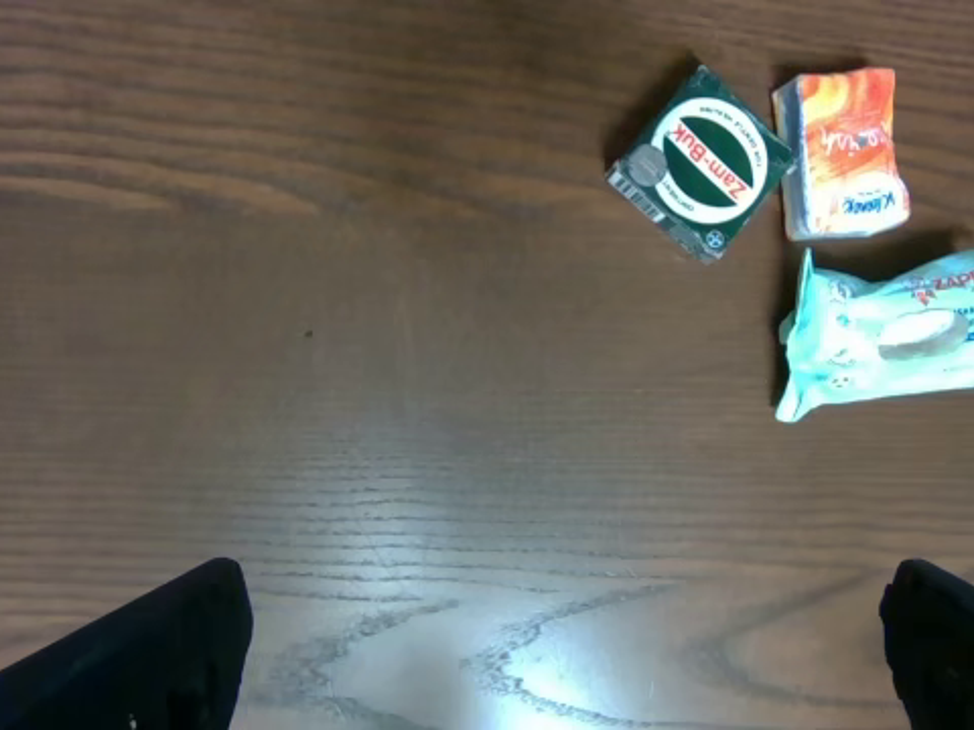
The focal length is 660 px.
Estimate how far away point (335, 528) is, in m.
0.305
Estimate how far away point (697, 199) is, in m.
0.297
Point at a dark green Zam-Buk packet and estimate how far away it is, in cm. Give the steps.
Position in the image: (707, 163)
Edge pixels: (656, 221), (752, 114)
Size in the image = √((752 − 656)² + (221 − 114)²) = 144 px
Physical size ≈ 6.6 cm
Depth = focal length × physical size ÷ size in the image = 660 × 6.6 ÷ 144 = 30.2 cm
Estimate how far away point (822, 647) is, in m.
0.347
